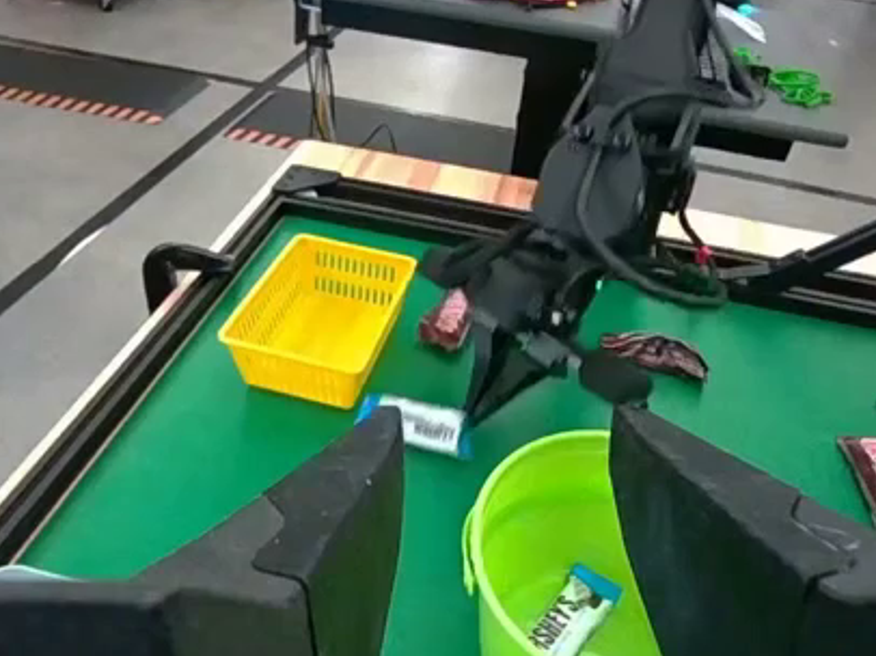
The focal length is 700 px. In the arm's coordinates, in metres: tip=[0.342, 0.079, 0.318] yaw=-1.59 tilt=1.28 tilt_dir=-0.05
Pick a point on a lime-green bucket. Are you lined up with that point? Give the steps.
Lime-green bucket: at (542, 529)
Going straight down, the gripper lands: below the image
Offset right in the image ~ 0.069 m
Offset up in the image ~ 0.180 m
Image right, in the arm's axes = (cos(yaw), sin(yaw)) = (cos(-1.59), sin(-1.59)) = (-0.019, -1.000)
Image up, in the arm's axes = (-sin(yaw), cos(yaw)) = (1.000, -0.019)
Move = offset right * image right + offset up * image up = 0.069 * (-0.019, -1.000) + 0.180 * (1.000, -0.019) = (0.179, -0.072) m
Goal = tip + move = (0.342, 0.079) + (0.179, -0.072) = (0.521, 0.007) m
Distance to move = sqrt(0.179**2 + (-0.072)**2) = 0.193 m
Lined up (within 0.02 m)? 0.193 >= 0.02, so no
